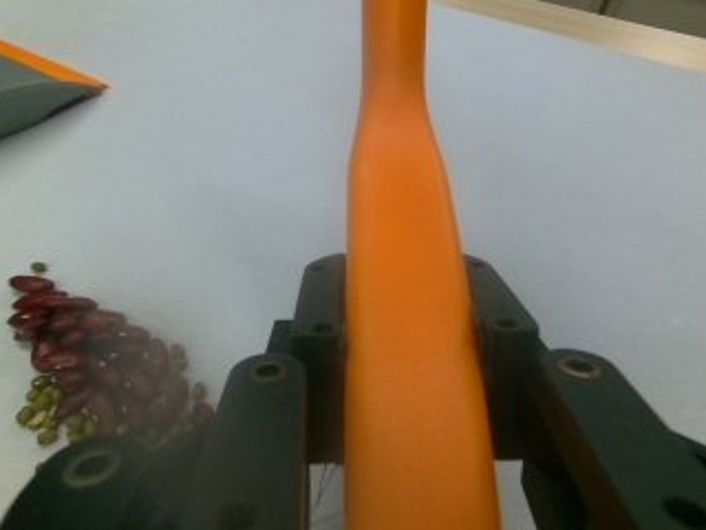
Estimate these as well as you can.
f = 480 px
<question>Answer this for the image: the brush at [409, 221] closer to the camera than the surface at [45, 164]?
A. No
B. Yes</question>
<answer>B</answer>
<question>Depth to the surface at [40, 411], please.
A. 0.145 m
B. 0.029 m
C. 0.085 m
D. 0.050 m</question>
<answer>A</answer>
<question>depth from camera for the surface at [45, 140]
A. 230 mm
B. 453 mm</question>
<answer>A</answer>
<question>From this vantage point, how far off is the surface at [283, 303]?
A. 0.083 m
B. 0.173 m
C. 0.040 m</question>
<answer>B</answer>
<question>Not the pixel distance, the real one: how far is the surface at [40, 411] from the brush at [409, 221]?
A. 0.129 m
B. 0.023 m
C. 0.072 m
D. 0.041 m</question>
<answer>A</answer>
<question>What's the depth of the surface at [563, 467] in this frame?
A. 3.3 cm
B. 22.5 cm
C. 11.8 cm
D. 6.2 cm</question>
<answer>D</answer>
